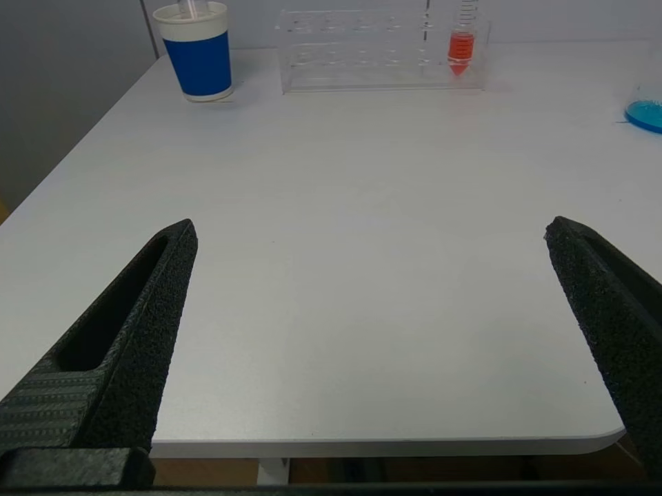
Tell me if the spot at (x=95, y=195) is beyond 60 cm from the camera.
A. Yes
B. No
B. No
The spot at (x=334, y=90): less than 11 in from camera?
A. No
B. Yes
A. No
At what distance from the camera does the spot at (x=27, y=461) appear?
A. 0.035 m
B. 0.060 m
B. 0.060 m
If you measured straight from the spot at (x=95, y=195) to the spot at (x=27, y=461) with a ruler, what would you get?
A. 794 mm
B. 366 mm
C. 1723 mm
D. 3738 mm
B. 366 mm
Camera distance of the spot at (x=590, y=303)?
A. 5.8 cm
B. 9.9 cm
B. 9.9 cm
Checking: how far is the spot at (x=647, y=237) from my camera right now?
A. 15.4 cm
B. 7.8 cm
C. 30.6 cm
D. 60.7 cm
C. 30.6 cm
